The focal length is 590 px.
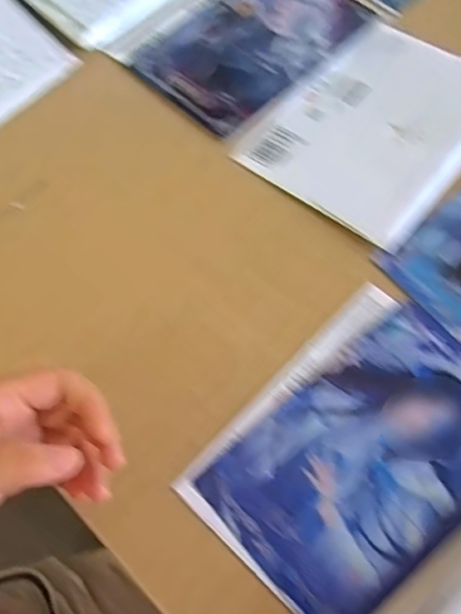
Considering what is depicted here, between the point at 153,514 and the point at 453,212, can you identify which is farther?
the point at 453,212

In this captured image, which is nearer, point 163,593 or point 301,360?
point 163,593

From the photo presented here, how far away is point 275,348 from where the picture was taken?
356mm

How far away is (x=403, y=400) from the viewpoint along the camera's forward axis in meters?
0.347

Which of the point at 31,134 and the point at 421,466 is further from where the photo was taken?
the point at 31,134

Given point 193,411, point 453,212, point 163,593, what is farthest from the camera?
point 453,212

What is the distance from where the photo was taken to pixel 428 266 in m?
0.386

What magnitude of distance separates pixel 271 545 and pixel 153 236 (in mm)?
199

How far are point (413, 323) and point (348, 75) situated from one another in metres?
0.201

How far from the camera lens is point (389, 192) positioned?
40.6cm

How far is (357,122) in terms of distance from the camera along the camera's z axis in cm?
43.3

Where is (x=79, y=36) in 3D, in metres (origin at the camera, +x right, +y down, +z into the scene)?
(-0.116, -0.207, 0.449)

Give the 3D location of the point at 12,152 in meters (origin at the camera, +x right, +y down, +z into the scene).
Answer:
(-0.154, -0.109, 0.409)

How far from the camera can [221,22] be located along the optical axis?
48.3 cm

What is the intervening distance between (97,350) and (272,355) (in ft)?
0.343

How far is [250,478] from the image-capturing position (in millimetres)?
324

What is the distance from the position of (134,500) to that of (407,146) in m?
0.297

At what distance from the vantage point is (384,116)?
1.424ft

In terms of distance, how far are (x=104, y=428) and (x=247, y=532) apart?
0.102 meters

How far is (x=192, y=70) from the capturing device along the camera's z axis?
453 mm

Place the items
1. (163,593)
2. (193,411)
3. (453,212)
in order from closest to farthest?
(163,593) → (193,411) → (453,212)

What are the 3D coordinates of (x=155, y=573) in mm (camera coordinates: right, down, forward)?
(-40, 142, 307)

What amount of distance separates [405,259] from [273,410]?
0.434ft
